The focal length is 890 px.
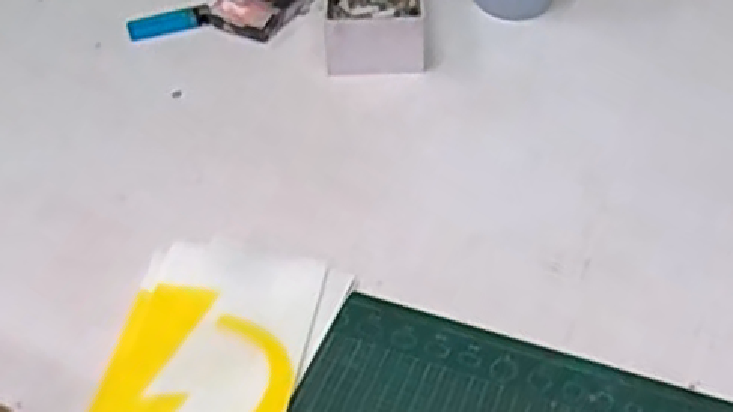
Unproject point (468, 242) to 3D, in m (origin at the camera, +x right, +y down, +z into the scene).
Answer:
(0.078, 0.028, 0.668)

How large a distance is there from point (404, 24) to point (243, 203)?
222mm

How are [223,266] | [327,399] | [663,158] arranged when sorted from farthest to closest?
1. [663,158]
2. [223,266]
3. [327,399]

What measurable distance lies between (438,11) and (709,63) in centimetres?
26.7

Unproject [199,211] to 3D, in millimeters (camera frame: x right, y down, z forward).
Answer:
(-126, 4, 682)

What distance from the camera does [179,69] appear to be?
0.819 meters

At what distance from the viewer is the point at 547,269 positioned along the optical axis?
642 mm

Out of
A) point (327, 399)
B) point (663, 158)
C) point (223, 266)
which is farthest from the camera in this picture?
point (663, 158)

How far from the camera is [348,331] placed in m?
0.606

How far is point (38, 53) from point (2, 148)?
0.419ft

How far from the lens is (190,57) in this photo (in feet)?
2.722

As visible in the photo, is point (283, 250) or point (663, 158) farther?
point (663, 158)

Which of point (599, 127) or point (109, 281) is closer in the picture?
point (109, 281)

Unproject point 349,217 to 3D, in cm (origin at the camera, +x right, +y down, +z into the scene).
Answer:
(-1.2, 0.9, 68.0)

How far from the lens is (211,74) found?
0.816m

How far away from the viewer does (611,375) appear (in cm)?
57.1

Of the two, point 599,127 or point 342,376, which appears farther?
point 599,127

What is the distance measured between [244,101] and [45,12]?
0.835 ft

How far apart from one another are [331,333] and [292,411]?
0.064 meters

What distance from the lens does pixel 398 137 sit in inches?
29.70

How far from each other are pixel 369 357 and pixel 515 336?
0.101 metres

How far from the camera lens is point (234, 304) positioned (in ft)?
2.028

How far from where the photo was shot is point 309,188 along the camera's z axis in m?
0.700
